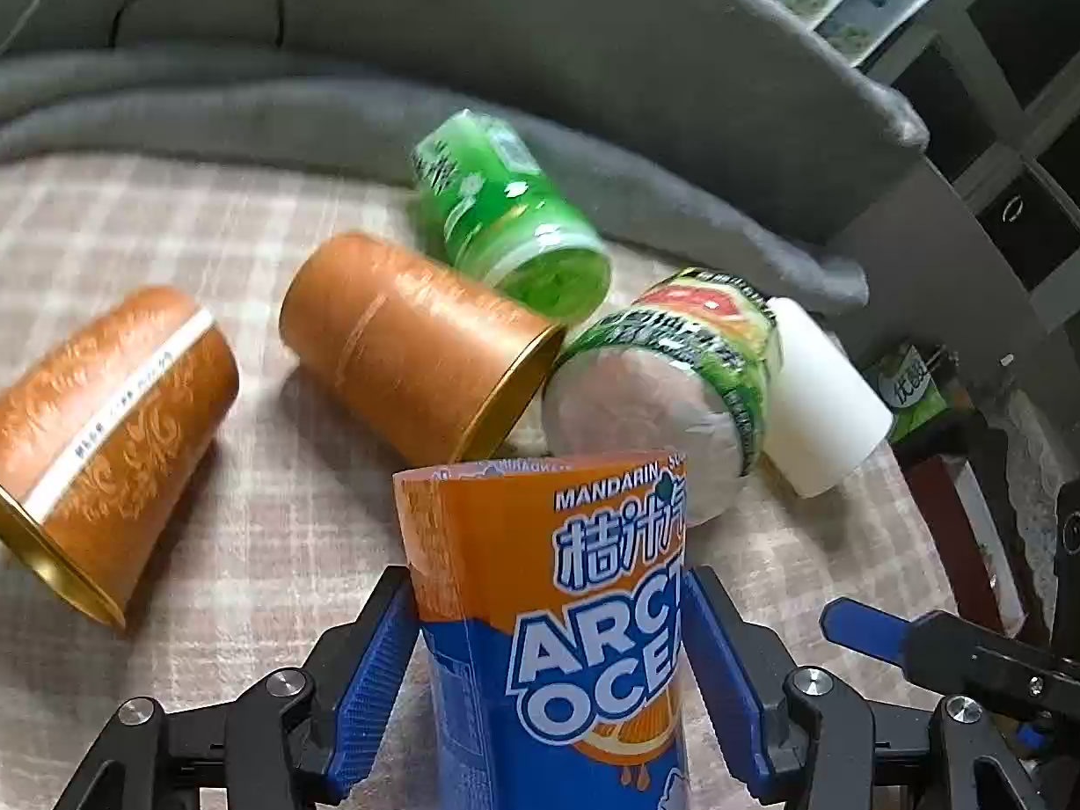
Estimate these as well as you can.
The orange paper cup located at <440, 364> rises three inches from the table.
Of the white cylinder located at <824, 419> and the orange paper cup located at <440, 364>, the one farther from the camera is the white cylinder.
